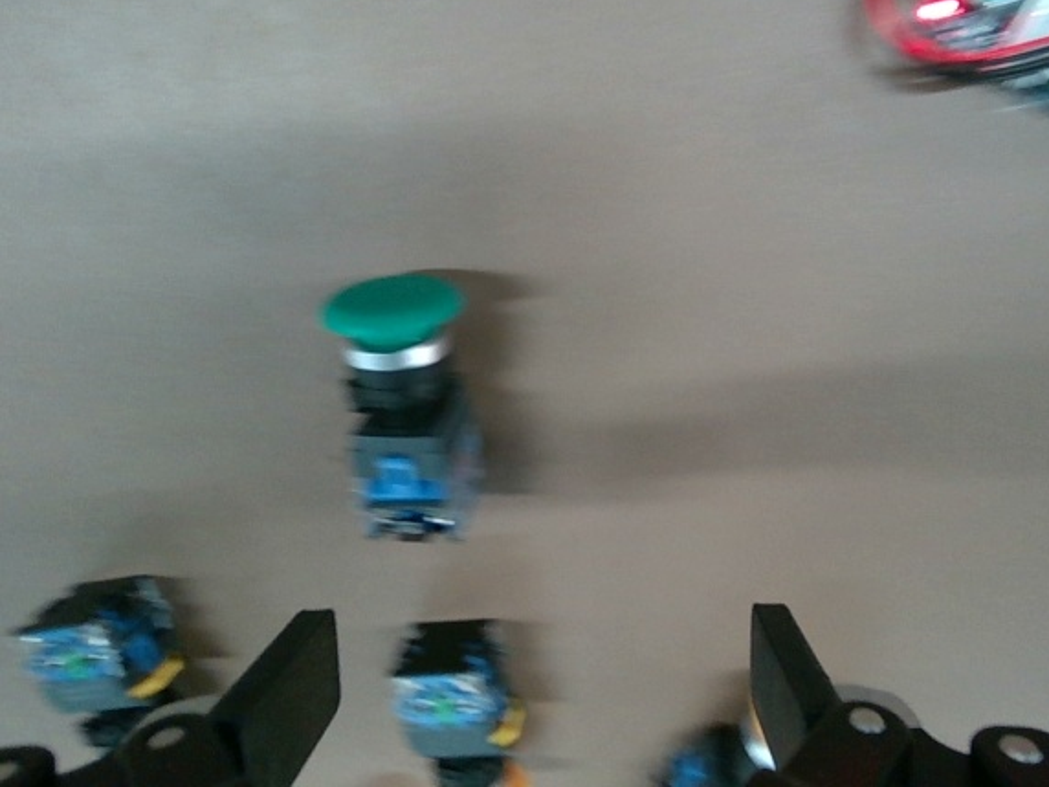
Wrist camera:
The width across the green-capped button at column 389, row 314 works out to 3.9 centimetres.
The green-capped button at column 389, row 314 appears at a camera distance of 19.9 centimetres.
